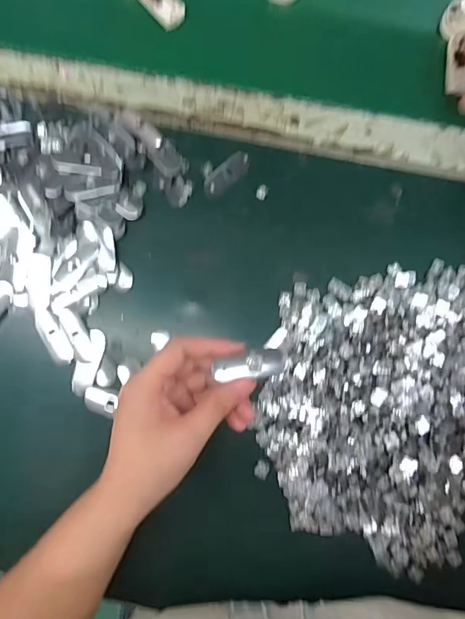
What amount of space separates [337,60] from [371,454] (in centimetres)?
43.8

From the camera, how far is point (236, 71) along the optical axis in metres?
0.506

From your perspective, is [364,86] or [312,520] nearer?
[312,520]

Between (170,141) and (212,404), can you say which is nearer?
(212,404)

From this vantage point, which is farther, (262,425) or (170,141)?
(170,141)

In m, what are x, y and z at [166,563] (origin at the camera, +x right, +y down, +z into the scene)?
(-0.064, 0.249, 0.414)

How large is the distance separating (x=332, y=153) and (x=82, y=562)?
0.378 metres

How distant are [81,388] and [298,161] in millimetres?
276

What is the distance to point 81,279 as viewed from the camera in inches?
14.21

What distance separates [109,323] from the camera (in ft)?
1.177

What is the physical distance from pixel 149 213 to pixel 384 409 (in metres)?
0.261

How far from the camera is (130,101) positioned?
0.386m

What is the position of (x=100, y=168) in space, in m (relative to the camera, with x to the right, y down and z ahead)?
(-0.120, -0.129, 0.372)

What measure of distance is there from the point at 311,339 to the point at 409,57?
337 mm

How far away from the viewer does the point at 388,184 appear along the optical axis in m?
0.373

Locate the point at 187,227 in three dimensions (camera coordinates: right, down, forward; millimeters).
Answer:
(-40, -74, 370)

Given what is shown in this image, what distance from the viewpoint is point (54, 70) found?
39.4 cm

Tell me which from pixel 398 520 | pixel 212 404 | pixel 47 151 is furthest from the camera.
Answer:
pixel 47 151

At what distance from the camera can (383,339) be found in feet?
1.128

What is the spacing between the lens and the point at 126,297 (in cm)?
36.1

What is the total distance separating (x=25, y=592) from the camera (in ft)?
0.922

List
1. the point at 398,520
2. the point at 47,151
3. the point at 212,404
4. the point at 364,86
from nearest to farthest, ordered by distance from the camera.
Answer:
the point at 212,404 → the point at 398,520 → the point at 47,151 → the point at 364,86

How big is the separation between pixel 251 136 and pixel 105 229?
161 mm
